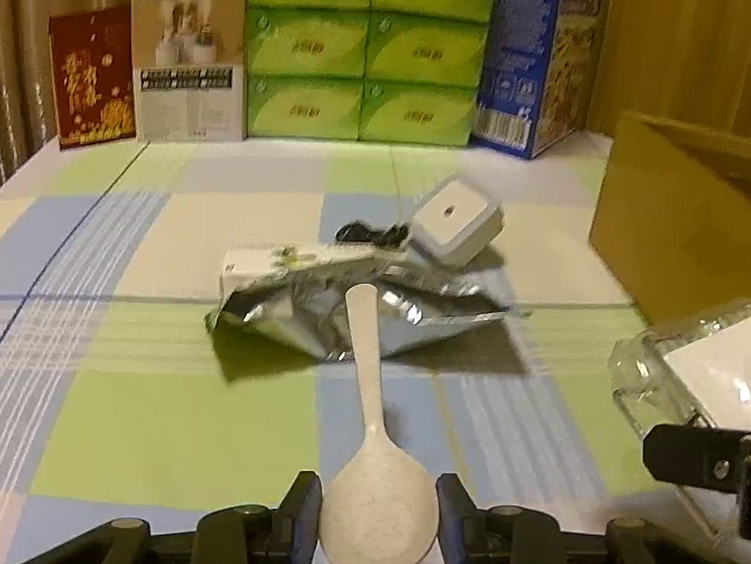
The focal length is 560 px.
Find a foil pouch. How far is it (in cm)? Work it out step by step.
Pixel: (297, 303)
Edge pixels: (222, 302), (508, 307)
Span in the image = √((508 - 222)² + (307 - 302)²) = 286 px
True span ≈ 15.5 cm
Depth = focal length · true span / span in the image = 560 · 15.5 / 286 = 30.3 cm
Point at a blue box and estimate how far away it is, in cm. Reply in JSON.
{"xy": [548, 13], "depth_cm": 52.1}
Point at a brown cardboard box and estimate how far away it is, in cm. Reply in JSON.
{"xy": [707, 218], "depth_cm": 30.7}
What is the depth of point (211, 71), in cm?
54.3
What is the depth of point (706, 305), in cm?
31.7
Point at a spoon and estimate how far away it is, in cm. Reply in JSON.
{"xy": [381, 504], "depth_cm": 15.4}
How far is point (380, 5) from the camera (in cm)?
51.6
